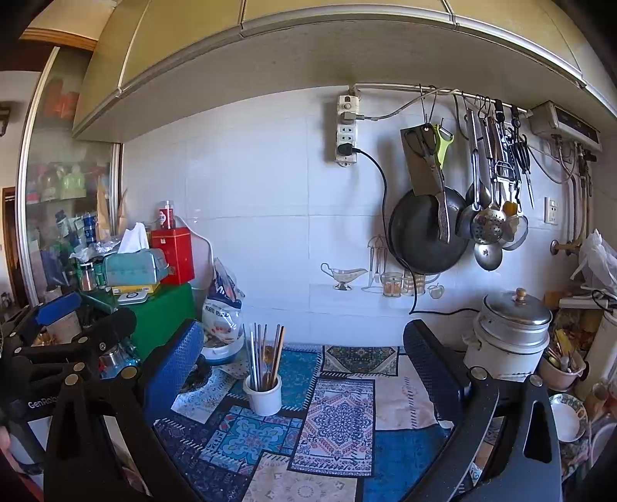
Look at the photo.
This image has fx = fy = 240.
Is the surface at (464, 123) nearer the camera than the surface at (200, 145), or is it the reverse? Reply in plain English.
The surface at (464, 123) is closer.
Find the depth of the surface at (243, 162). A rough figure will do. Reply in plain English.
Around 67 centimetres.
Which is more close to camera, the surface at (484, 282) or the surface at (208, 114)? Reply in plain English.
That's the surface at (484, 282).
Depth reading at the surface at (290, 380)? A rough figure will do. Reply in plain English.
Roughly 63 centimetres.
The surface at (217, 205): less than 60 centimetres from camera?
no
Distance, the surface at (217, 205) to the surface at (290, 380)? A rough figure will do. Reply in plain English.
My estimate is 58 centimetres.
